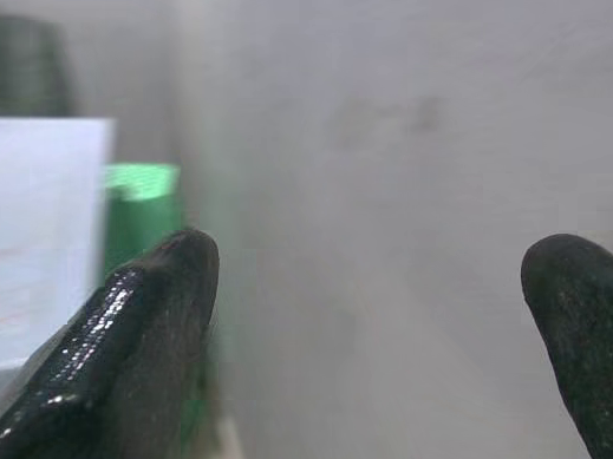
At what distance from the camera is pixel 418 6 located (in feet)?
0.798

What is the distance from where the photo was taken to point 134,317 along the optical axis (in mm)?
68

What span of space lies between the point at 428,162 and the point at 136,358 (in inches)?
8.22

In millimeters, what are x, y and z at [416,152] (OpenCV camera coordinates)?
(60, -42, 259)

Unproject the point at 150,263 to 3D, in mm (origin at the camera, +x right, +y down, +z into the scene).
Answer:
(-25, 6, 80)

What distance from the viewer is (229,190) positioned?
899mm

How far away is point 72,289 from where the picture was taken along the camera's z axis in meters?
0.398

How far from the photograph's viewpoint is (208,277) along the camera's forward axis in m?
0.097

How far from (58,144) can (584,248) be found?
915 mm

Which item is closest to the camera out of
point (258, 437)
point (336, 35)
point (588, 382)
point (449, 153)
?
point (588, 382)

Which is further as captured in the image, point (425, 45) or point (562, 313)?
point (425, 45)

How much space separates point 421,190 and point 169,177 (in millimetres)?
853

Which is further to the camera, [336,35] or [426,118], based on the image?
[336,35]

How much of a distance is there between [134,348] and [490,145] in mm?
176

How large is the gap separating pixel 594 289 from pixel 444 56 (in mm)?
178

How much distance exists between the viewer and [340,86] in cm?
35.2

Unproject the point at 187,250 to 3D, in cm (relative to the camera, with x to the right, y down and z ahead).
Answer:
(-2.2, 0.4, 9.1)

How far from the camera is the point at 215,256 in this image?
10.5 centimetres

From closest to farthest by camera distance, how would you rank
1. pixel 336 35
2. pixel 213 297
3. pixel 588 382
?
pixel 588 382 < pixel 213 297 < pixel 336 35

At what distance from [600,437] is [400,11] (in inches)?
9.48

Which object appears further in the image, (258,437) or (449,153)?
(258,437)

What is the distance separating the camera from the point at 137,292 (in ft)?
0.235

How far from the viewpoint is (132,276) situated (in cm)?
7.5
